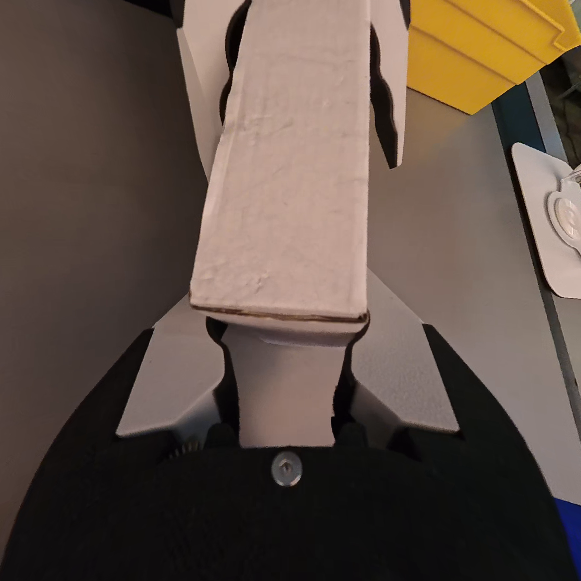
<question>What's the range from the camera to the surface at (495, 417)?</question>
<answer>Depth: 63 mm.</answer>
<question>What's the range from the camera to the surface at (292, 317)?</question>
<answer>Depth: 73 mm.</answer>
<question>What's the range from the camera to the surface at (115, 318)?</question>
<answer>Depth: 148 mm.</answer>
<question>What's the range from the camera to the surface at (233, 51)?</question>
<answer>Depth: 124 mm.</answer>
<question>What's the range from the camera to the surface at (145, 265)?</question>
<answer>Depth: 160 mm.</answer>
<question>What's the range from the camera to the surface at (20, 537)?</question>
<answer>Depth: 45 mm.</answer>
